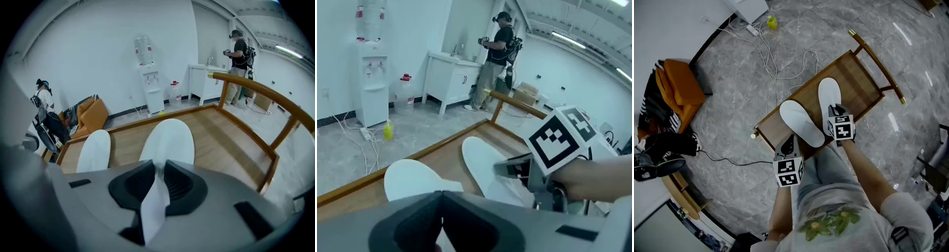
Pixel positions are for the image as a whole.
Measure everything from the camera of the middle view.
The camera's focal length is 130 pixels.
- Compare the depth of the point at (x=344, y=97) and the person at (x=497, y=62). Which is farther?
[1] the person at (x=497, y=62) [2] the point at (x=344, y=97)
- [1] the person at (x=497, y=62)
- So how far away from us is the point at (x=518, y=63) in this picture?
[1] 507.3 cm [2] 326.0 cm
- [1] 507.3 cm
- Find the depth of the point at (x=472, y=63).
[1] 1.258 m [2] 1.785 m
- [2] 1.785 m
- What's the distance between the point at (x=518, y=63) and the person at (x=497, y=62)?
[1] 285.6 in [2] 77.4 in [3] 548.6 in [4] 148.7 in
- [4] 148.7 in
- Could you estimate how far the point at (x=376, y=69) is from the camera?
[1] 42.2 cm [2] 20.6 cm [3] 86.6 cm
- [3] 86.6 cm
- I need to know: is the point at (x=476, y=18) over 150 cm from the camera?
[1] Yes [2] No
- [1] Yes
